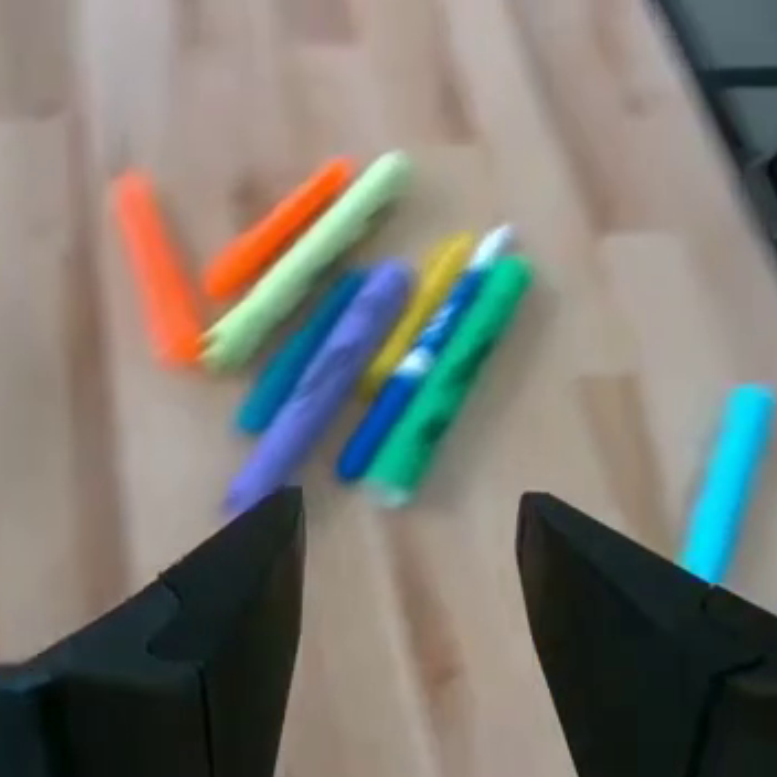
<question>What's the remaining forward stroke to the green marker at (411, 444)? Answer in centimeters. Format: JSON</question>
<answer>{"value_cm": 14.5}</answer>
